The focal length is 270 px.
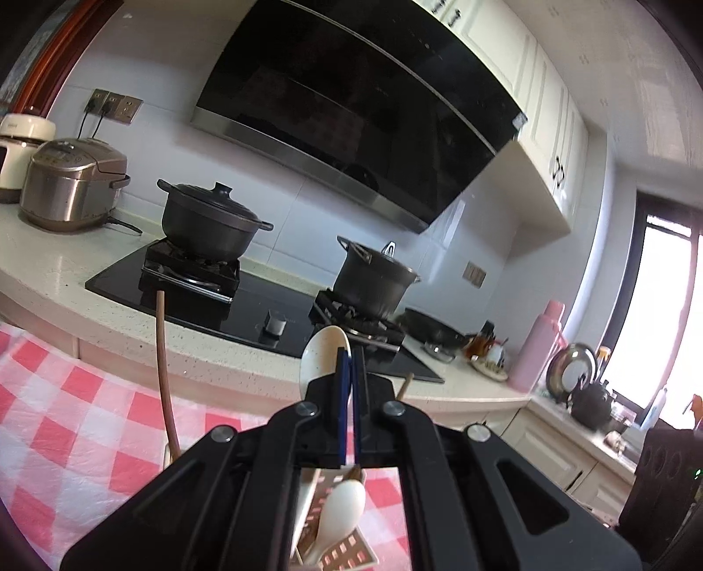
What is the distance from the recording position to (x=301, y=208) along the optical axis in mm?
889

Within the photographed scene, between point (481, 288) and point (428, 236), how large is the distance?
1.677ft

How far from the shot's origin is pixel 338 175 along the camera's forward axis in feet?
2.62

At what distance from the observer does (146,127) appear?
0.57m

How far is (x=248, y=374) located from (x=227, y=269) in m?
0.27

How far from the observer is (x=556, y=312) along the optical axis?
0.86 m

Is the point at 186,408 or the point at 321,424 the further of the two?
the point at 186,408

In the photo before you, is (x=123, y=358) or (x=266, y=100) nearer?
(x=123, y=358)

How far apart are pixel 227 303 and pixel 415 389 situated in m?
0.43

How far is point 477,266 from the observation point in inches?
52.04

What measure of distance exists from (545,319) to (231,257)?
1105 millimetres

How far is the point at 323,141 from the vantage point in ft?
2.32

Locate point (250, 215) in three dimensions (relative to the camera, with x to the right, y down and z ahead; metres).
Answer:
(-0.215, -0.160, 0.541)

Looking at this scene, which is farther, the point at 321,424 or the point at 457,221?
the point at 457,221

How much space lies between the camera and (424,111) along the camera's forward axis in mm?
659

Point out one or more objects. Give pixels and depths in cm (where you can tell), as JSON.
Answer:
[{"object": "caddy", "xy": [347, 549]}, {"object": "white spoon", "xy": [323, 352], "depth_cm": 14.6}]

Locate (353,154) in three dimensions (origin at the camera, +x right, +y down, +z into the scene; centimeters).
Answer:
(0.8, -40.8, 75.0)

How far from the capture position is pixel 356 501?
157mm
